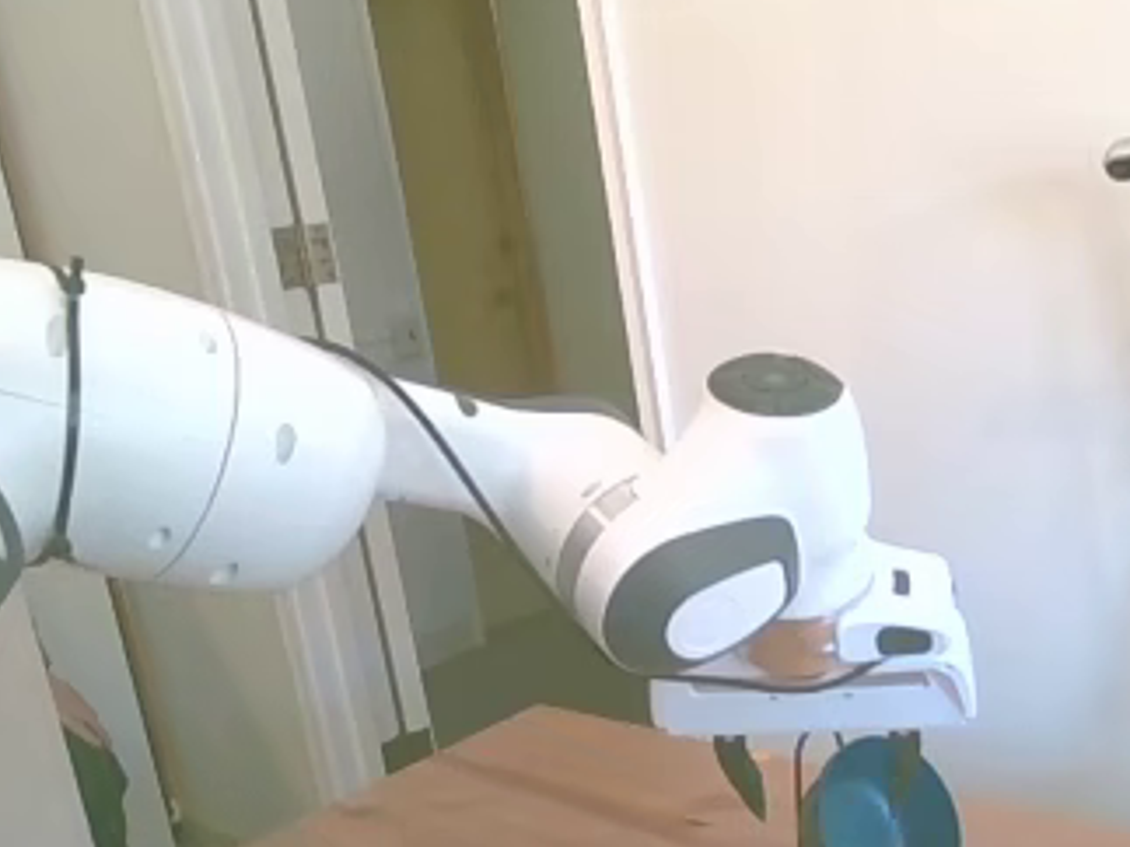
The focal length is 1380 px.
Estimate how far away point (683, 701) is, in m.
0.833
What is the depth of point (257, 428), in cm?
49.8
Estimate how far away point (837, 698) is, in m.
0.822
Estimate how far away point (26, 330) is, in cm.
44.9
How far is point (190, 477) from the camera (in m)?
0.483
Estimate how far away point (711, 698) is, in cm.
82.9
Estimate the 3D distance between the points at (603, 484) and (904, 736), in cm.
27.5
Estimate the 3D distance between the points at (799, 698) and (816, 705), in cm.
1.2
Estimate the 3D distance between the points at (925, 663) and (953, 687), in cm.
3.2
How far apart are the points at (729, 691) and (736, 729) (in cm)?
3.4
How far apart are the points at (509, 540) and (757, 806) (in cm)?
27.7
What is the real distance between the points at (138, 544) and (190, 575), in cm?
3.0
